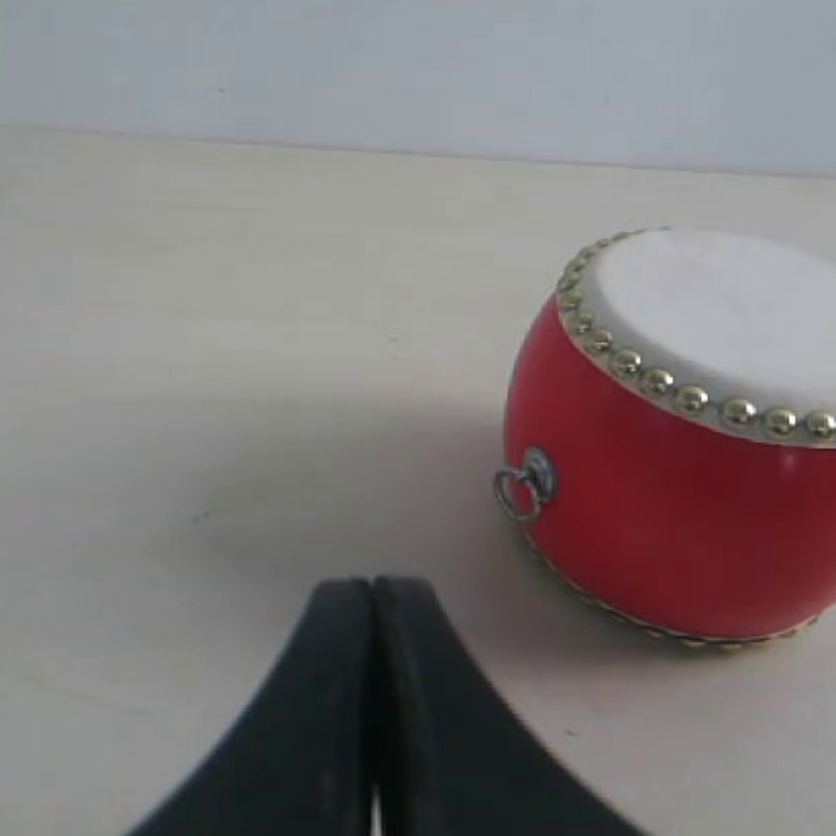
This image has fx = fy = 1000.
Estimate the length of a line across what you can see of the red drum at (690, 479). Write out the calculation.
Actual size ≈ 14.1 cm
Edges: (624, 613), (804, 252)
Size in pixels = √((804 - 624)² + (613 - 252)²) = 403 px
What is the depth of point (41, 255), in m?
0.517
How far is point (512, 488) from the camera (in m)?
0.342
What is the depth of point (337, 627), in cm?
10.1
